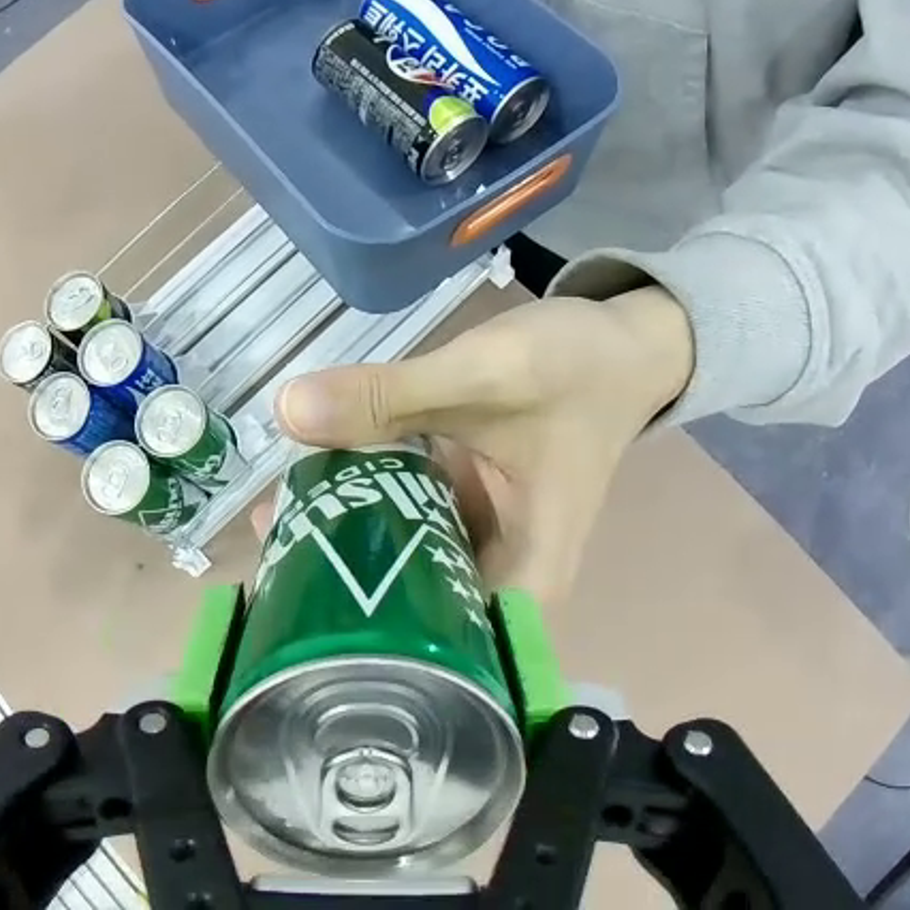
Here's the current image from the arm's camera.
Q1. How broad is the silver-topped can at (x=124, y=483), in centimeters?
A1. Around 4.4 centimeters across.

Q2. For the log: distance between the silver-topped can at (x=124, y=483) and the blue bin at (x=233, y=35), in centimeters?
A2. It's about 32.2 centimeters.

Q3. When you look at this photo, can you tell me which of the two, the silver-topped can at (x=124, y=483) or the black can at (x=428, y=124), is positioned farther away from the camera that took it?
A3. The more distant is the silver-topped can.

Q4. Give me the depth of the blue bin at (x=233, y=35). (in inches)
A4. Looks like 19.2 inches.

